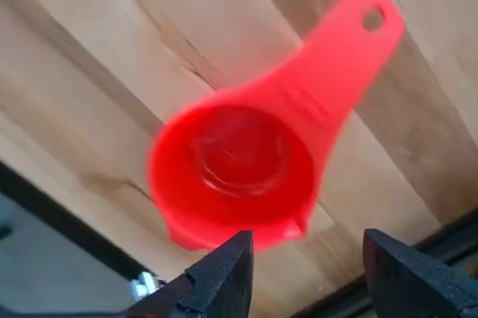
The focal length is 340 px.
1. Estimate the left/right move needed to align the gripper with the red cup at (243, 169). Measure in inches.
1.2 left
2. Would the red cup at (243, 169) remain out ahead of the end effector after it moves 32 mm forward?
Yes.
